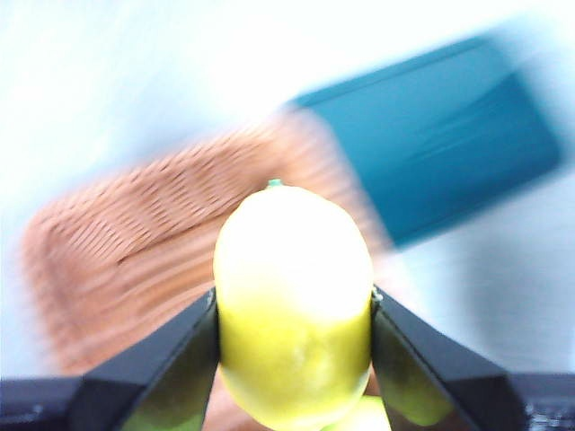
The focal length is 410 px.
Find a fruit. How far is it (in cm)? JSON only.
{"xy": [294, 271], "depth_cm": 10.3}
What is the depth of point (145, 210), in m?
0.29
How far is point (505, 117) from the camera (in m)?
0.38
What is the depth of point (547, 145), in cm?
37.3
